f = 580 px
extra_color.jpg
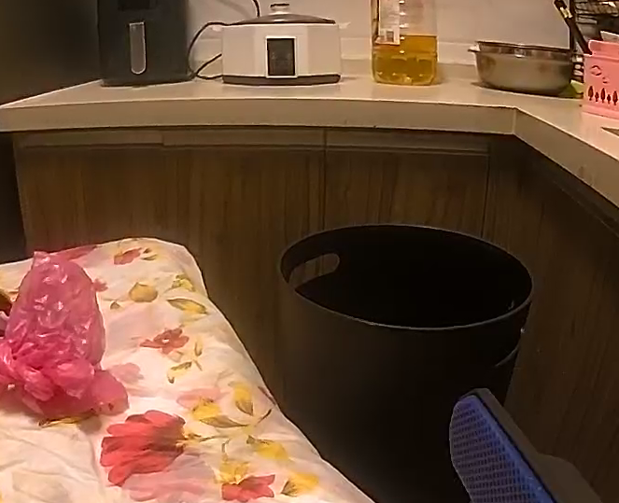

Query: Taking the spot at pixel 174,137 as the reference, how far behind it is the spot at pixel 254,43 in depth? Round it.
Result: 15 cm
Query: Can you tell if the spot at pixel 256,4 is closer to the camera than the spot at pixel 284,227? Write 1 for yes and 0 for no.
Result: 0
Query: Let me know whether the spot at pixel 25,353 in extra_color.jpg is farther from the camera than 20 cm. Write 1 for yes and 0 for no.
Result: 1
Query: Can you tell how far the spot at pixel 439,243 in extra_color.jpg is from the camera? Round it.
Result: 58 cm
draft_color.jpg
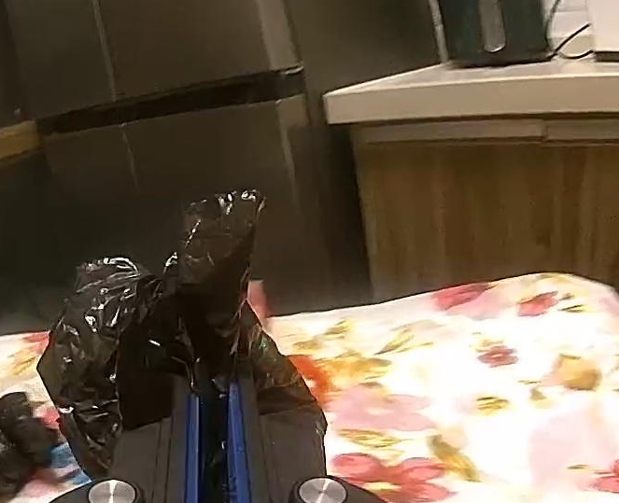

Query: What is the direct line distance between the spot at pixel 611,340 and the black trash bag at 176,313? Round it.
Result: 38 cm
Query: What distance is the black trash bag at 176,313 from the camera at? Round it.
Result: 12 cm
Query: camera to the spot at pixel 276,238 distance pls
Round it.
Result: 92 cm
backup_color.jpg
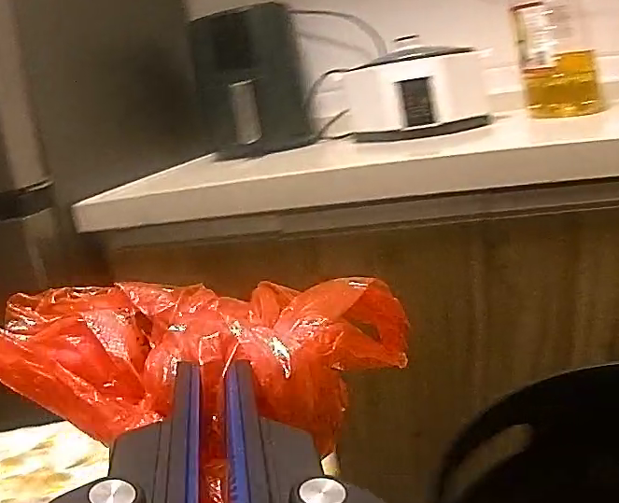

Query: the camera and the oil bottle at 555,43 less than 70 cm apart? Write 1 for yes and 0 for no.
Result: 0
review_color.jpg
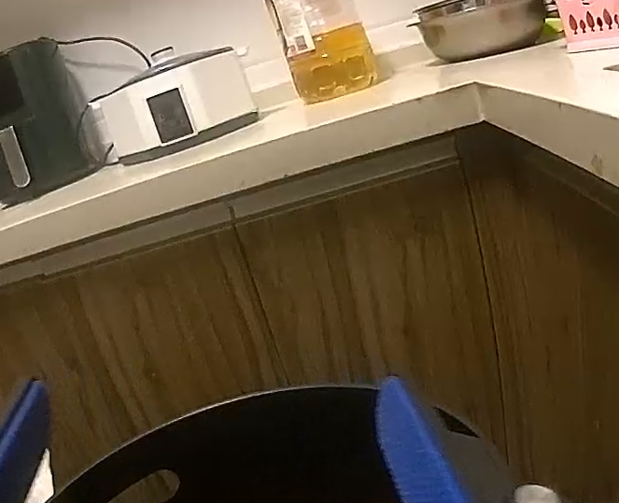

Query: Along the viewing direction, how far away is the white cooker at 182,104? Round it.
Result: 90 cm
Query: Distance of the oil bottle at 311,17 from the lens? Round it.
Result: 95 cm
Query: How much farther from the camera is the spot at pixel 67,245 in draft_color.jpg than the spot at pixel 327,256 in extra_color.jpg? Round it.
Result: 72 cm
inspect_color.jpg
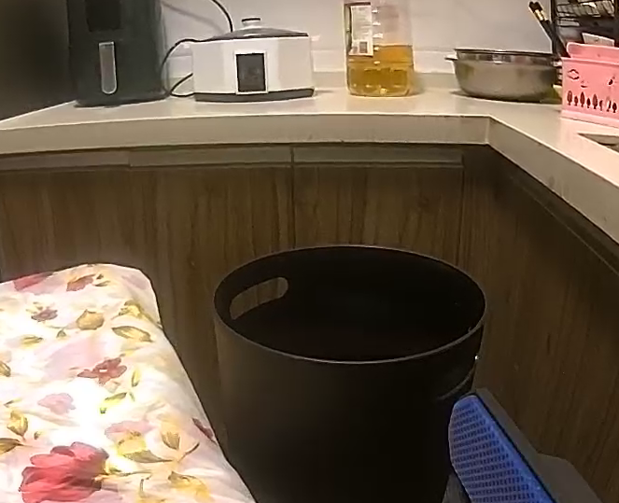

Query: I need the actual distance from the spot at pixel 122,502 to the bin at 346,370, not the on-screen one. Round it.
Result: 17 cm
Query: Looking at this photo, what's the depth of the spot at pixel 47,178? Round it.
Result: 100 cm
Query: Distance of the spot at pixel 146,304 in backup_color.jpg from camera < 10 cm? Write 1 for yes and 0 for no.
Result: 0
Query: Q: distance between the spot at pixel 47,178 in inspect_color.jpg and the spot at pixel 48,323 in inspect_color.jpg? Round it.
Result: 52 cm
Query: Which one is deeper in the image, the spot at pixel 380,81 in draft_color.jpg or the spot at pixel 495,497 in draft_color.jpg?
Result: the spot at pixel 380,81 in draft_color.jpg
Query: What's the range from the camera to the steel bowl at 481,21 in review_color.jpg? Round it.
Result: 93 cm
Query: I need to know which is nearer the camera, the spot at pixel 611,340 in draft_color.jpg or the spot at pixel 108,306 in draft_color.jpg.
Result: the spot at pixel 108,306 in draft_color.jpg
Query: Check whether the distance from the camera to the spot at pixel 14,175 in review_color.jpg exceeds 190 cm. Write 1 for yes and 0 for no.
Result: 0
